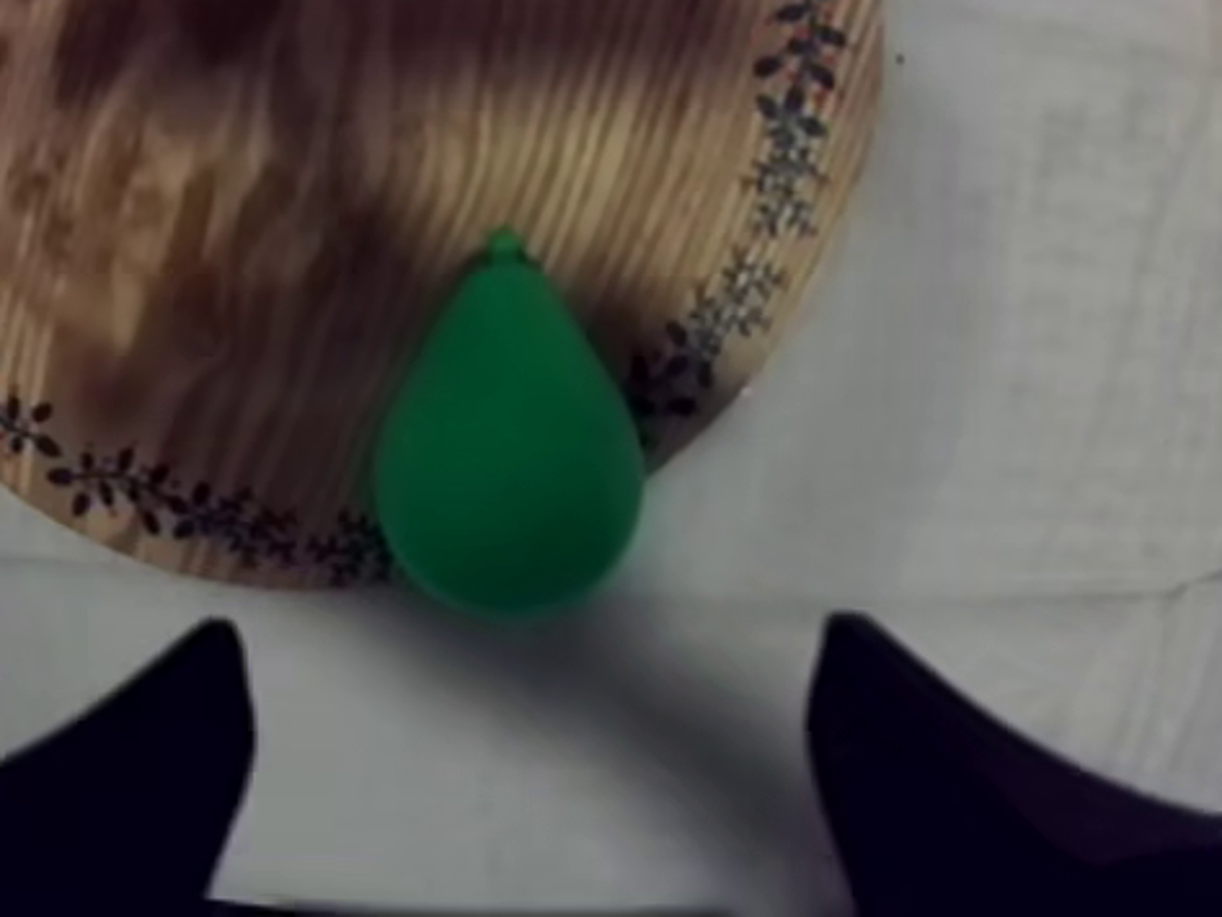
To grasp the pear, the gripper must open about 5.9 cm.
